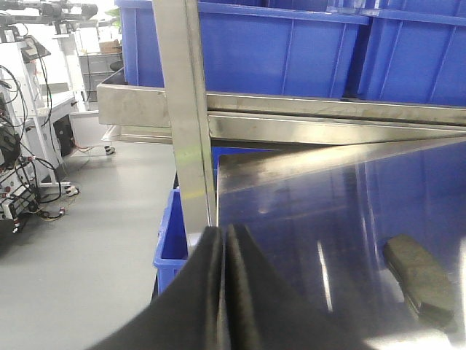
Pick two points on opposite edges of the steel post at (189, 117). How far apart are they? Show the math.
True size: about 6.2 cm
Edges: (169, 120), (207, 116)
Size in pixels = sqrt((207 - 169)^2 + (120 - 116)^2) = 38 px
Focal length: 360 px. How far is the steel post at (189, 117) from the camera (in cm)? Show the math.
Depth = focal length * true size / size in pixels = 360 * 6.2 / 38 = 58.7 cm
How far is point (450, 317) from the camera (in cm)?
27.1
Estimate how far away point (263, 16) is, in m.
0.650
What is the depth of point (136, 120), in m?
0.634
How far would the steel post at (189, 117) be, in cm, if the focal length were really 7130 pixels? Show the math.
Depth = focal length * true size / size in pixels = 7130 * 6.2 / 38 = 1163.3 cm
